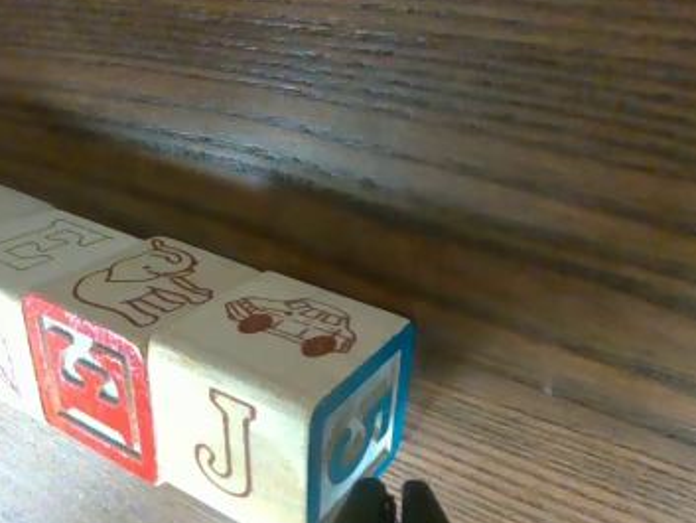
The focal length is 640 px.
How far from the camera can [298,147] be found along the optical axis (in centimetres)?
10.8

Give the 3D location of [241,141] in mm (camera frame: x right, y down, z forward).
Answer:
(-18, -21, 115)

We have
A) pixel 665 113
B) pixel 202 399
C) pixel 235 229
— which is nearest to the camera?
pixel 665 113

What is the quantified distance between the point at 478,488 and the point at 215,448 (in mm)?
47

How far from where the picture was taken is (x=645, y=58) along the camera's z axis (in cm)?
7.5

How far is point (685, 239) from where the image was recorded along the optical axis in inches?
3.13

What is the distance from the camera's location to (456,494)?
116 mm

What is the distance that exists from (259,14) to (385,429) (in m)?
0.070

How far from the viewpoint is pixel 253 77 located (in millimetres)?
109

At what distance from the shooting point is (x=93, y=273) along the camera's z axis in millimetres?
119

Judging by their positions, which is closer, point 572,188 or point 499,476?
point 572,188

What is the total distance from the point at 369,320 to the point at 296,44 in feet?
0.148

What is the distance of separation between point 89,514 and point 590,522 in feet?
0.529

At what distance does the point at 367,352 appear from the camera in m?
0.096

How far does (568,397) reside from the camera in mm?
97

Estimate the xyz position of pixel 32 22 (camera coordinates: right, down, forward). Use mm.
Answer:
(-64, -48, 134)

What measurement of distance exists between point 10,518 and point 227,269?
0.597 feet

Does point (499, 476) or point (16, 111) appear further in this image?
point (16, 111)

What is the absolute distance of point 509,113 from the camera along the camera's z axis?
87 millimetres

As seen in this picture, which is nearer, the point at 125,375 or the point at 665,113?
the point at 665,113

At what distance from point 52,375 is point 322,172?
0.200 feet

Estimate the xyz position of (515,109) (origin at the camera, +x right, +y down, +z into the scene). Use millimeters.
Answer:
(23, -21, 86)

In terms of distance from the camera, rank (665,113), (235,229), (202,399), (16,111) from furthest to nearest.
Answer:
(16,111), (235,229), (202,399), (665,113)
